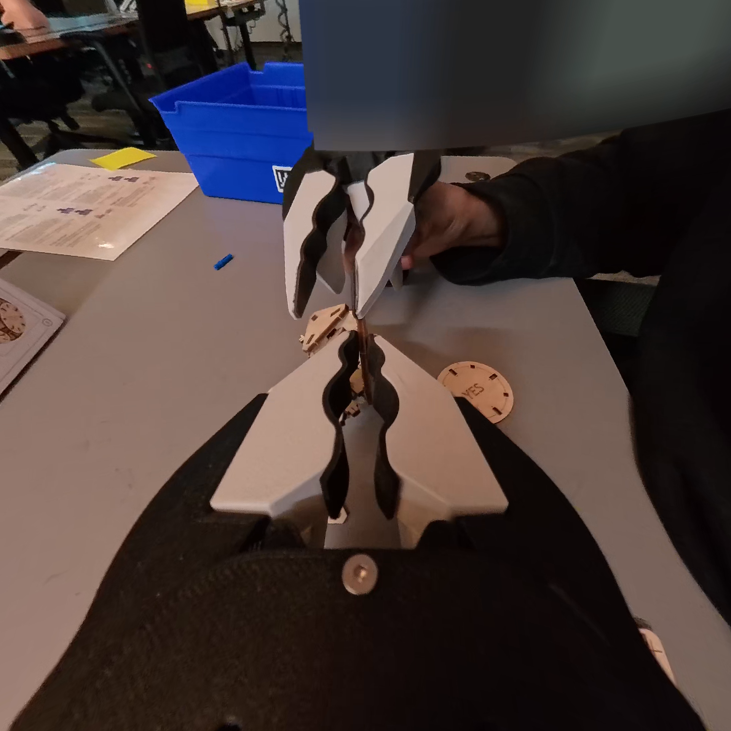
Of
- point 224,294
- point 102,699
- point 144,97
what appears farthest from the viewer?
point 144,97

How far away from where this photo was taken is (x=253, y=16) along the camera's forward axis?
3.141m

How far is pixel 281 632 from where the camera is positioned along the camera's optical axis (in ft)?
0.144

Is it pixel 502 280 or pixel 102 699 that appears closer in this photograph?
pixel 102 699

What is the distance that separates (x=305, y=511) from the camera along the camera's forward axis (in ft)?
0.220

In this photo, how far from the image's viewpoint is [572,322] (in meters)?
0.259

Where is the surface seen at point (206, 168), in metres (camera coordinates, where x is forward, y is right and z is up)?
(0.377, -0.196, 0.242)

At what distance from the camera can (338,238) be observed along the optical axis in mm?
205

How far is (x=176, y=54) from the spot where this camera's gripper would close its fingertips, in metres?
2.486

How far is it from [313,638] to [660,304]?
277 millimetres

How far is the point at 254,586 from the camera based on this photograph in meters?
0.049

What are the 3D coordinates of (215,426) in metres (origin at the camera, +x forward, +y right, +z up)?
(0.206, -0.101, -0.041)

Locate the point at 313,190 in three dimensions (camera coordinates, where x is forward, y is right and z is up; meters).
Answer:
(0.181, -0.031, 0.103)

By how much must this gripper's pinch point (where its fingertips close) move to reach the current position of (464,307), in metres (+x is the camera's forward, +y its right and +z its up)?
(0.120, 0.088, 0.037)

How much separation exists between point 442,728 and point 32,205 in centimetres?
62.9

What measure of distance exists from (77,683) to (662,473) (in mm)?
241

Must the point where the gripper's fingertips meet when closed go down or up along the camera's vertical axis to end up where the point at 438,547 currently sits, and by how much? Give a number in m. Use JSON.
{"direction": "down", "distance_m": 0.048}

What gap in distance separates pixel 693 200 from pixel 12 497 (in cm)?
48.4

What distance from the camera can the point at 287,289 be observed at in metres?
0.157

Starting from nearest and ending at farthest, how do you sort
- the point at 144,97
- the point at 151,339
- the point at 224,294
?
the point at 151,339 < the point at 224,294 < the point at 144,97

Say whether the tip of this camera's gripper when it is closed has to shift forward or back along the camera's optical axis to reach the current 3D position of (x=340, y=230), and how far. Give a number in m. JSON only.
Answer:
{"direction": "forward", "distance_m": 0.053}

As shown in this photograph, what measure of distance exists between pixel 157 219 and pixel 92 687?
45.8 cm

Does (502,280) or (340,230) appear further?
(502,280)

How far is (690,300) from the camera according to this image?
188 mm

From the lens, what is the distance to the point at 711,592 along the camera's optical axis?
14.5 centimetres

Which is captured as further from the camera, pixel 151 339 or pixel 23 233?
pixel 23 233
